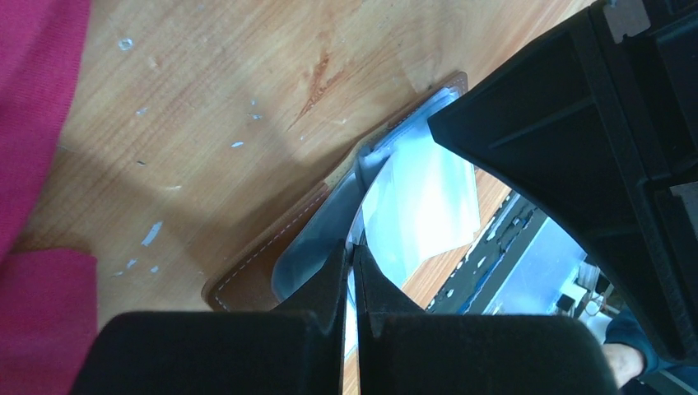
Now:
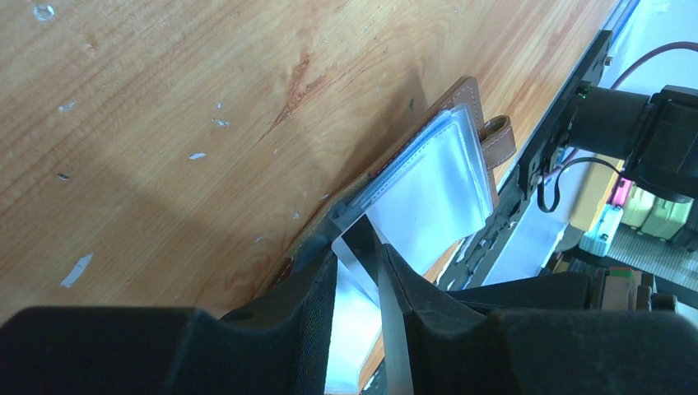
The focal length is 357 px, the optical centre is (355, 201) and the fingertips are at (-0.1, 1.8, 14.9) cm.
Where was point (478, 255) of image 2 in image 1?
[511, 234]
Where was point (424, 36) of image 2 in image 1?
[439, 26]
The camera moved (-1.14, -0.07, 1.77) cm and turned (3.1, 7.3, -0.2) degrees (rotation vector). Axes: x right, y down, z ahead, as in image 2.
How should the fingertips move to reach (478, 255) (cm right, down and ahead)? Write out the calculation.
In image 1: (511, 234)
Lens distortion: small
Without the rotation = (511, 234) rotated by (-3.1, -7.3, 0.2) degrees = (460, 252)
Shift in x = 460 - 478 = -18 px
Pixels from centre = 460 - 355 = 105 px
Depth = (focal length * move right - pixels from centre * move ahead) / shift = (357 * (-1.14) - 105 * 1.77) / (-18) = (-406.98 - 185.85) / (-18) = -592.83 / (-18) = 32.9 cm
Right of the camera = (x - centre x) * depth / focal length = (478 - 355) * 32.9 / 357 = 11.3 cm
Down from the camera = (y - centre y) * depth / focal length = (255 - 201) * 32.9 / 357 = 5.0 cm
Offset = (right, down, depth) - fingertips = (11.3, 5.0, 32.9) - (-0.1, 1.8, 14.9) = (11.4, 3.2, 18.0) cm
Between the fingers? no
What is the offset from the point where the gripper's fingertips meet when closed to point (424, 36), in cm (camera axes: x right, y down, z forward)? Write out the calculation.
In image 1: (439, 26)
Lens distortion: small
Without the rotation = (439, 26) rotated by (-3.1, -7.3, 0.2) degrees = (391, 53)
Shift in x = 391 - 424 = -33 px
Pixels from centre = 391 - 355 = 36 px
Depth = (focal length * move right - pixels from centre * move ahead) / shift = (357 * (-1.14) - 36 * 1.77) / (-33) = (-406.98 - 63.72) / (-33) = -470.7 / (-33) = 14.3 cm
Right of the camera = (x - centre x) * depth / focal length = (424 - 355) * 14.3 / 357 = 2.8 cm
Down from the camera = (y - centre y) * depth / focal length = (36 - 201) * 14.3 / 357 = -6.6 cm
Offset = (right, down, depth) - fingertips = (2.8, -6.6, 14.3) - (-0.1, 1.8, 14.9) = (2.9, -8.4, -0.6) cm
Between the fingers? no
